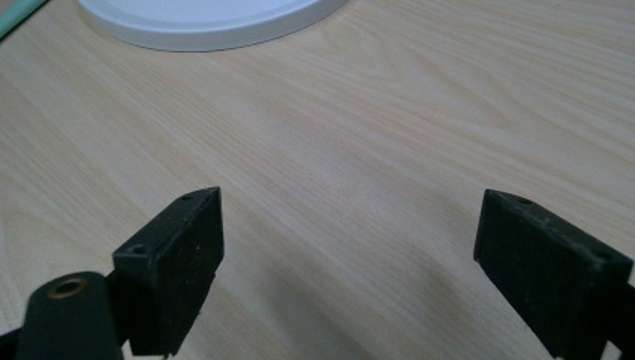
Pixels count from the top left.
depth at the surface at (180,303) (centimetres) = 6.9
Euclidean distance the surface at (554,102) to the surface at (396,147) (centimetres) = 8.2
nearest pick (the surface at (343,36), the surface at (324,309)) = surface at (324,309)
lens-to-surface at (288,135) distance (centimetres) = 15.1
viewer distance to the surface at (396,147) (centimetres) = 14.4
the surface at (554,102) depth (from camera) (centimetres) = 15.4
estimated depth of the surface at (418,108) (centimetres) = 15.6
